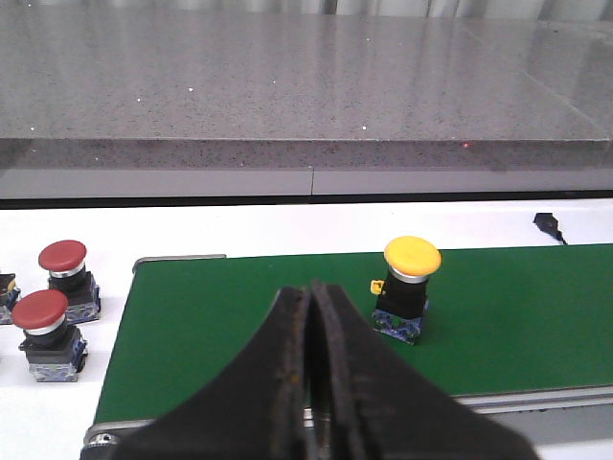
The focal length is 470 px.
Is the red button located at (39, 309) left or right of the gripper, and by how much? [meters] Just the number. Positive means right.
=> -0.197
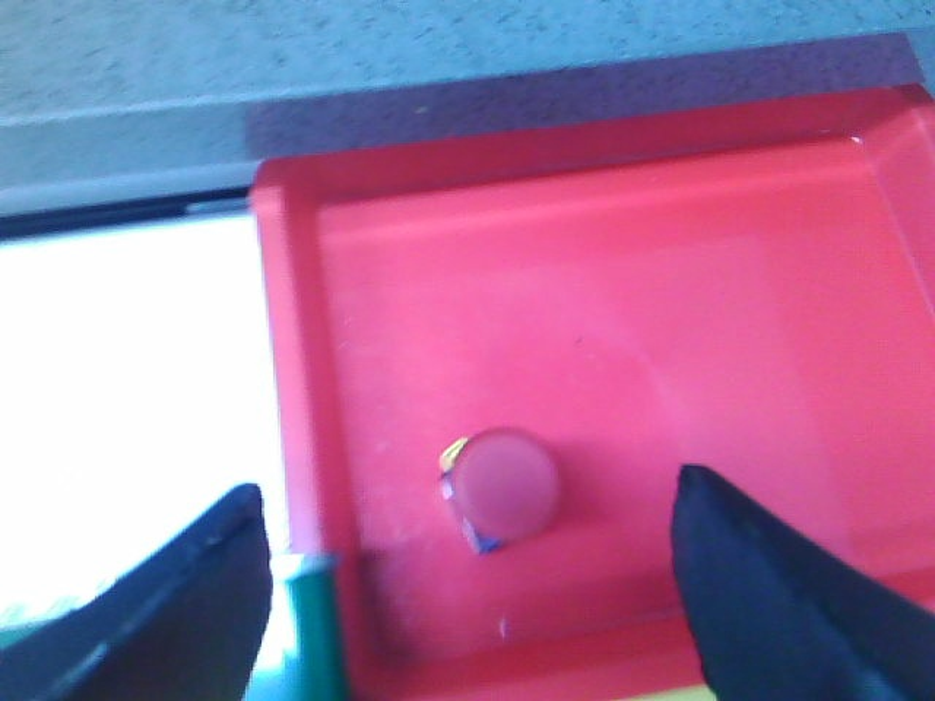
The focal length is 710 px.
Is the red tray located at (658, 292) left or right of the gripper, and by how much? [meters] Just the number. Positive means right.
=> +0.094
